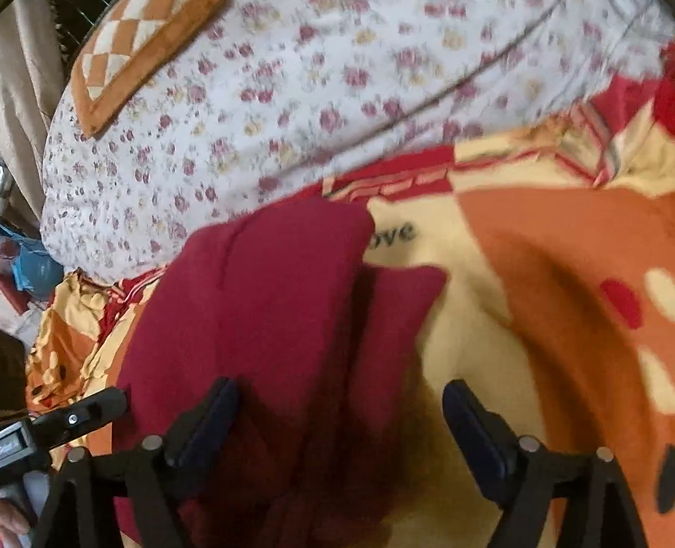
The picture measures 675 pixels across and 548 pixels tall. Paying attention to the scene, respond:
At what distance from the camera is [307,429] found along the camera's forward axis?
10.6 cm

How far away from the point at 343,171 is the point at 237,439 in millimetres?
297

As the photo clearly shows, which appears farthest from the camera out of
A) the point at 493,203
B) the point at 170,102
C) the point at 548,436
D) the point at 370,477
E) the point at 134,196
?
the point at 134,196

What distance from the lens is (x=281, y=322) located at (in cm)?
12.8

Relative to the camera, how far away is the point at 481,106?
256 millimetres

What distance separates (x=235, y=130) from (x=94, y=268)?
1.731 feet

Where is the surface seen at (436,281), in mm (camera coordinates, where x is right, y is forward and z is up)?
(55, 158, -4)

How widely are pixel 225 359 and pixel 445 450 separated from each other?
0.108 m

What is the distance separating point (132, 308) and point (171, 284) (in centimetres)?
35.8

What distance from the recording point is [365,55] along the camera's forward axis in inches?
10.59

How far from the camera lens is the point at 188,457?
0.212ft

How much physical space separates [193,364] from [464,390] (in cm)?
12.6

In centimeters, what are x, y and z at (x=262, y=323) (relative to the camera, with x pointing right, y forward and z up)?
(-3.4, 13.0, -2.2)

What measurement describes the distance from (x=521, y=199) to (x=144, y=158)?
1.755ft

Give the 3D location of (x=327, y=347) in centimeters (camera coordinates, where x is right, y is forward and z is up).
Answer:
(-0.4, 12.1, -3.1)

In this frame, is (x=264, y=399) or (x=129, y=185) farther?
(x=129, y=185)

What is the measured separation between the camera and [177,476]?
0.058m

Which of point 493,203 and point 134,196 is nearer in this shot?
point 493,203

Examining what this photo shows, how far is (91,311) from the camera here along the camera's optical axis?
1.659ft

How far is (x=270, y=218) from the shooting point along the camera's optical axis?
0.547ft

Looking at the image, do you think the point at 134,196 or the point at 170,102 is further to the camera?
the point at 134,196

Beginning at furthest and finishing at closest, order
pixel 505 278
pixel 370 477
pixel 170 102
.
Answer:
pixel 170 102, pixel 505 278, pixel 370 477

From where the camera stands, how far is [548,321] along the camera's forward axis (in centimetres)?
11.3
